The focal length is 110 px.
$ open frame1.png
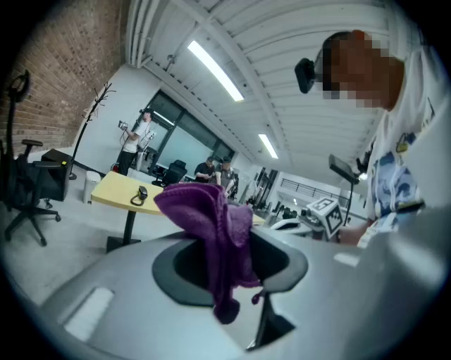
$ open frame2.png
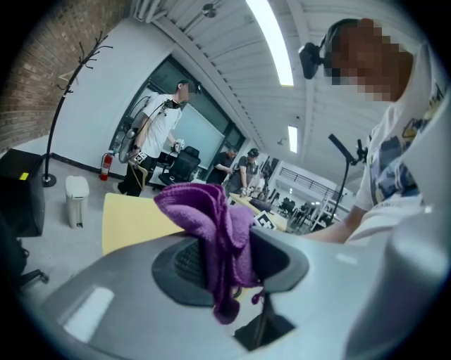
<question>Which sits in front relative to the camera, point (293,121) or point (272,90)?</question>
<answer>point (272,90)</answer>
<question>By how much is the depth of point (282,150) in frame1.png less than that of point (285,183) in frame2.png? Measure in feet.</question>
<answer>5.6</answer>
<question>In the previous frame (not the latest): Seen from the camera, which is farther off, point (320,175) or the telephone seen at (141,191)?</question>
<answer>point (320,175)</answer>
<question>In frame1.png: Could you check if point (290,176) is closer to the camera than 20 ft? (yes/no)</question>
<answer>Yes.</answer>
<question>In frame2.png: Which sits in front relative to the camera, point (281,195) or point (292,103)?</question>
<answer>point (292,103)</answer>
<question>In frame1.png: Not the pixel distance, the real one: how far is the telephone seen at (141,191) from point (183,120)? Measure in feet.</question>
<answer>8.9</answer>
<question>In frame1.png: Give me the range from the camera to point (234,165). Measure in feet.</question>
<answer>12.7</answer>
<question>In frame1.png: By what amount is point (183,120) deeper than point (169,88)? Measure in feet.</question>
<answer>2.7</answer>
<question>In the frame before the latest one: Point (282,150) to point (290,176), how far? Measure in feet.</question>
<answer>7.9</answer>
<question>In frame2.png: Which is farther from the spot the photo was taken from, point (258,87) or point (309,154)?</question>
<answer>point (309,154)</answer>
